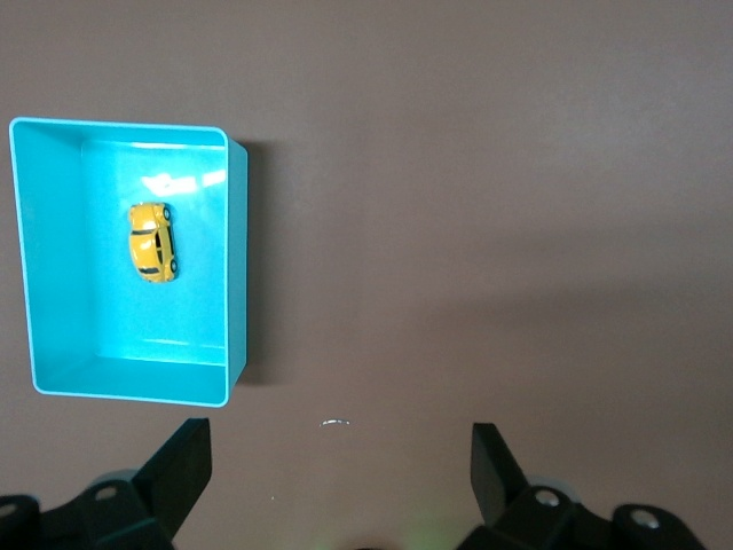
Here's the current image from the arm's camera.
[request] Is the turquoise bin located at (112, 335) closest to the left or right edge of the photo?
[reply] Left.
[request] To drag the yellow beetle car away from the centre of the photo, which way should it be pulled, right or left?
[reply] Left.
